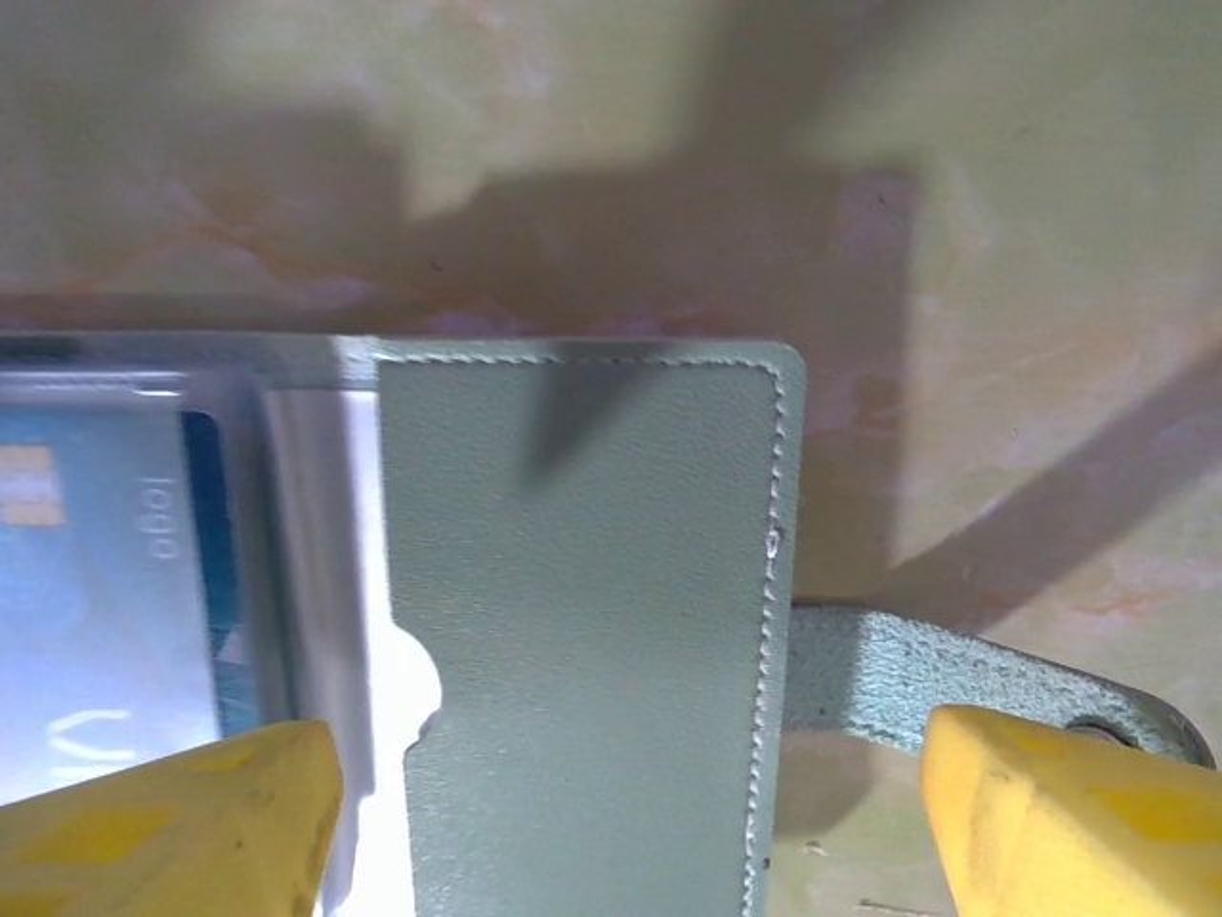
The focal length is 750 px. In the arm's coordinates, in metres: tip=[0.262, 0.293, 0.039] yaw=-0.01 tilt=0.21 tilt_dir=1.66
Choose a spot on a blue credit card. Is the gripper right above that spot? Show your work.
Blue credit card: at (125, 669)
Spot straight below the gripper: (631, 682)
Gap right in the picture ≈ -0.073 m
Gap up in the picture ≈ 0.004 m
Picture right, in the arm's axes = (cos(yaw), sin(yaw)) = (cos(-0.01), sin(-0.01)) = (1.000, -0.010)
Picture up, in the arm's axes = (-sin(yaw), cos(yaw)) = (0.010, 1.000)
Move = gap right × picture right + gap up × picture up = -0.073 × (1.000, -0.010) + 0.004 × (0.010, 1.000) = (-0.073, 0.005) m
Target = tip + move = (0.262, 0.293) + (-0.073, 0.005) = (0.189, 0.298) m
Distance to move = √((-0.073)² + 0.005²) = 0.073 m
Lined up (within 0.02 m)? 0.073 ≥ 0.02, so no
